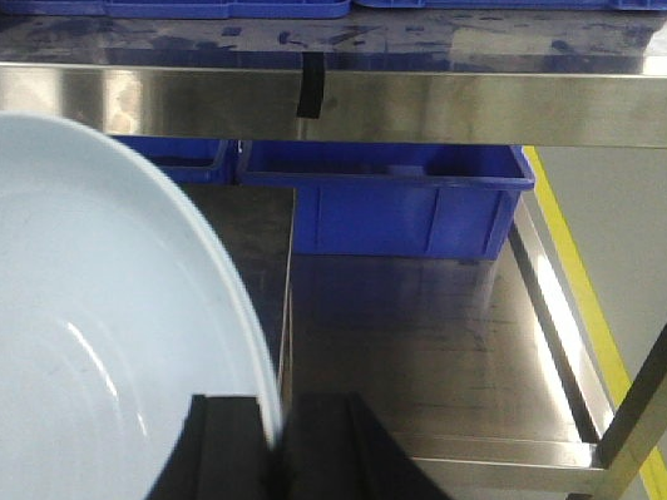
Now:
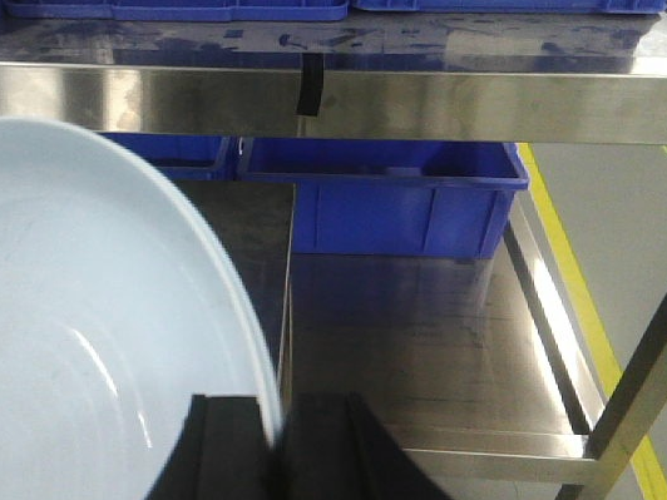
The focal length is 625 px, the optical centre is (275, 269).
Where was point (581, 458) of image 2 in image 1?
[588, 466]
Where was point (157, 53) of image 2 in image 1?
[152, 52]
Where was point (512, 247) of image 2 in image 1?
[516, 246]
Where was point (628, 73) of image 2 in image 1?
[640, 73]
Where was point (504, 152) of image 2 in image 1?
[510, 153]
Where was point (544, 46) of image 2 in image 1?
[554, 45]
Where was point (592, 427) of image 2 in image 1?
[600, 436]
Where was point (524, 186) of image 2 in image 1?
[530, 186]
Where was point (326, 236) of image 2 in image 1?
[328, 237]
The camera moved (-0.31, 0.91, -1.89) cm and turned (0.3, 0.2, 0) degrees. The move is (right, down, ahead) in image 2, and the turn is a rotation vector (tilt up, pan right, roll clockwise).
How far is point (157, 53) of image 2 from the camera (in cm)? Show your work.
Same point in image 1: (152, 52)
Lens distortion: small
Corrected for the turn = (152, 52) rotated by (-0.3, -0.2, 0) degrees = (150, 56)
Parallax in x = 150 − 157 = -7 px, too small to triangulate
Depth by eye ≈ 53.1 cm
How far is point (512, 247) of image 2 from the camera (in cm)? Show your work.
Same point in image 1: (516, 246)
Lens distortion: small
Corrected for the turn = (516, 246) rotated by (-0.3, -0.2, 0) degrees = (513, 249)
Parallax in y = 249 − 247 = 2 px, too small to triangulate
Depth by eye ≈ 116.1 cm
